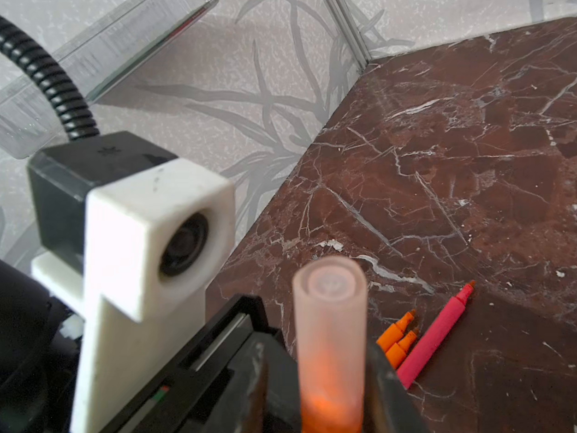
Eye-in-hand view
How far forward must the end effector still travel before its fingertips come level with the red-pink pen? Around 13.8 cm forward.
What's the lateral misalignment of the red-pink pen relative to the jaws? Best guess: 11.6 cm to the right.
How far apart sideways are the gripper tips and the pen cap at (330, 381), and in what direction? 0.5 cm to the right, approximately.
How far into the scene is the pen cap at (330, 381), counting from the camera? Looks like 6.8 cm.
